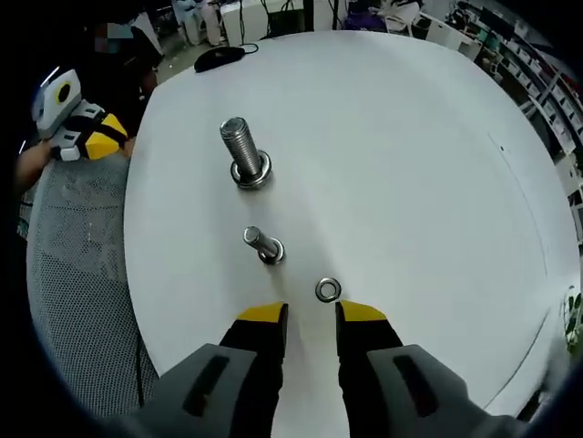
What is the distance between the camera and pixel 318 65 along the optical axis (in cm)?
24.5

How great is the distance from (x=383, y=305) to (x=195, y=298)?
0.520 feet

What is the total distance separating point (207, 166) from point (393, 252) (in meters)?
0.199

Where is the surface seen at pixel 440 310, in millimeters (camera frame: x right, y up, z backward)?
(123, -82, -124)

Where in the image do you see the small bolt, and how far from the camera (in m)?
(263, 245), 0.104 m

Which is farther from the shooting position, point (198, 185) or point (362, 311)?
point (198, 185)

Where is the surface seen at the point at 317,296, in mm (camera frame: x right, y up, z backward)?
(11, -59, -137)

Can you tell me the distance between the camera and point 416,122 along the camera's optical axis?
193mm

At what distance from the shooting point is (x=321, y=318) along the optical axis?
0.132 m

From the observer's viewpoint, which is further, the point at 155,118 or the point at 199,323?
the point at 155,118

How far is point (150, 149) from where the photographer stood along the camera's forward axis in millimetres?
207

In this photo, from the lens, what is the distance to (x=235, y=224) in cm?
16.0

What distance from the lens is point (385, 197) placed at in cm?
16.1

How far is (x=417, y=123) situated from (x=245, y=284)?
26.4 centimetres

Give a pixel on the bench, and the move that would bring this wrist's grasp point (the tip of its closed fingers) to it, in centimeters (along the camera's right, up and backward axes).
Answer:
(410,164), offset (10.0, 11.1, -4.4)

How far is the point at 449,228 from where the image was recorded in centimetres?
14.8

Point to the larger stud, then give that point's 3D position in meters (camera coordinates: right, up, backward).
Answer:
[244, 151], at (-0.041, 0.048, -0.128)

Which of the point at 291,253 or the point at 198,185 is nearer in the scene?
the point at 291,253

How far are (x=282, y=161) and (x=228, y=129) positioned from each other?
0.247ft

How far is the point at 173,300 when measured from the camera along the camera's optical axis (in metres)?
0.139
